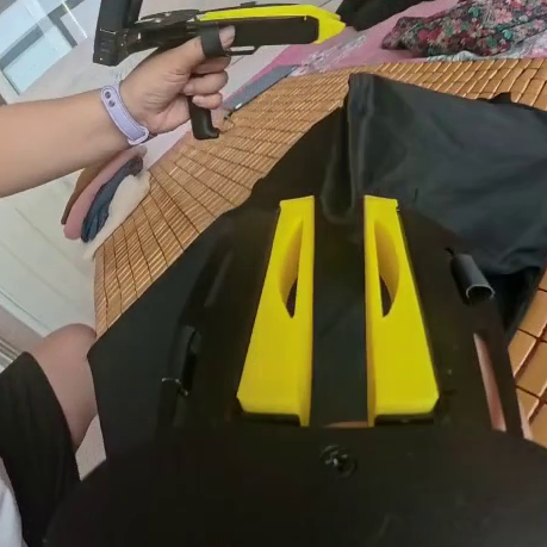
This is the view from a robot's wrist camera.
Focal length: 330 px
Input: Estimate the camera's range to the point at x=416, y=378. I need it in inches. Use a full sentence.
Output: In this image, the depth of the point at x=416, y=378 is roughly 2.5 in.
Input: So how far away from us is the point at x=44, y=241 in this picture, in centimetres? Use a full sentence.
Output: The point at x=44, y=241 lies at roughly 123.0 cm from the camera.
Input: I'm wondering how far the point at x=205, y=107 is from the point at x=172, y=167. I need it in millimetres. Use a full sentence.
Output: Between the point at x=172, y=167 and the point at x=205, y=107, the distance is 702 mm.
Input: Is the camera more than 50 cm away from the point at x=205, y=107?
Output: No.
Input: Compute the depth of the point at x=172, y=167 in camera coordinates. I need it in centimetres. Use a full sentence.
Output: From where the picture was taken, the point at x=172, y=167 is about 93.2 cm away.
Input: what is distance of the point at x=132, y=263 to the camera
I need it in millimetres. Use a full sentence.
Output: From the viewpoint of this photo, the point at x=132, y=263 is 637 mm away.
